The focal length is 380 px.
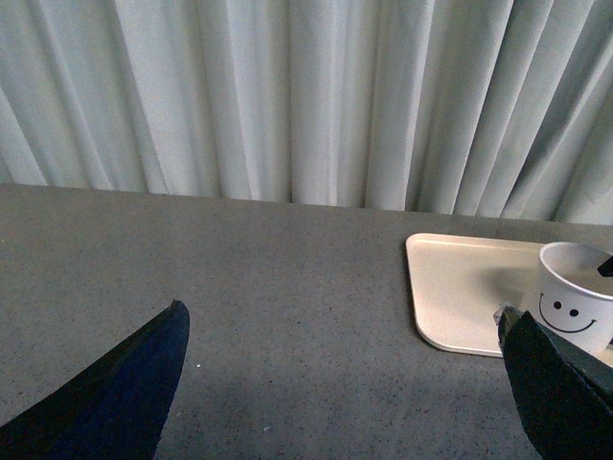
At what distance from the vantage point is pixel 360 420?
1.087ft

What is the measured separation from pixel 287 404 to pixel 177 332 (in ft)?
0.923

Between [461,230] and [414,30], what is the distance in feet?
1.023

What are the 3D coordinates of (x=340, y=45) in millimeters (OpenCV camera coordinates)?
(50, -274, 547)

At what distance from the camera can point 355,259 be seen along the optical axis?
1.800 ft

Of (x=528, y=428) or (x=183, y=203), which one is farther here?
(x=183, y=203)

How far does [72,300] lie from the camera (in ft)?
1.505

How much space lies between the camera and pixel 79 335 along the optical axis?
0.409 metres

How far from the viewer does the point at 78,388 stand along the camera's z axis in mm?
68

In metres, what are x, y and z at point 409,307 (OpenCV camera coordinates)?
(0.125, 0.086, 0.461)

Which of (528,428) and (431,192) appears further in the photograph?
(431,192)

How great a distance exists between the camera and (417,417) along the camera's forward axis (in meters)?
0.334

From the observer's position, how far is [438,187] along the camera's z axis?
0.647 meters

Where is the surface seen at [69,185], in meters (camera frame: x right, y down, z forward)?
(-0.471, -0.100, 0.754)

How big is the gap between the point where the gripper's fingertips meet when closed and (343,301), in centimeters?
37.2

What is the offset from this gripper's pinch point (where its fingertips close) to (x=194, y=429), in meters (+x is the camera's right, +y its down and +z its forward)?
(-0.103, 0.142, 0.218)

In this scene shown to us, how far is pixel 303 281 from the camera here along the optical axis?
50.1cm

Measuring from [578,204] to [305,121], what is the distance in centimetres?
47.6

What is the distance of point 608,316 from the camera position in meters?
0.349

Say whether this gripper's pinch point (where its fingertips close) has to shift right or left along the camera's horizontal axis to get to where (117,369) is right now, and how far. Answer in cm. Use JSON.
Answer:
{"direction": "left", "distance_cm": 4.5}

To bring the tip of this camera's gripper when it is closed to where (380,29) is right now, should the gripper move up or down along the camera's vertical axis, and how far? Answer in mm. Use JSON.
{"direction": "up", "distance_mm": 312}

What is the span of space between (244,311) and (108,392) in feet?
1.270

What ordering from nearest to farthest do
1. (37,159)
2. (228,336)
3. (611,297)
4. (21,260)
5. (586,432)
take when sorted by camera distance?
(586,432)
(611,297)
(228,336)
(21,260)
(37,159)

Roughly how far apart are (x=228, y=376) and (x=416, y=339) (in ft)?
0.660

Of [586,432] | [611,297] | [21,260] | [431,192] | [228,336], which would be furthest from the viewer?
[431,192]

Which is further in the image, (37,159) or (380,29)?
(37,159)

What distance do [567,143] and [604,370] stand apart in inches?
25.10
